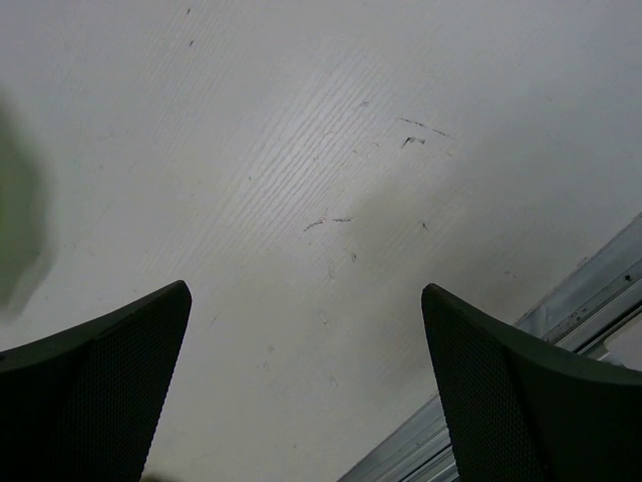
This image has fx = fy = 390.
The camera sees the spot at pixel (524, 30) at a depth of 22cm.
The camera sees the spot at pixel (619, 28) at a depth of 21cm.
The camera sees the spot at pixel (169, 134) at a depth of 30cm.
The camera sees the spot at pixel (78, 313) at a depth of 36cm.
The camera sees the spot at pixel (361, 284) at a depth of 27cm.
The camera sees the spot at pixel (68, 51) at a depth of 31cm.
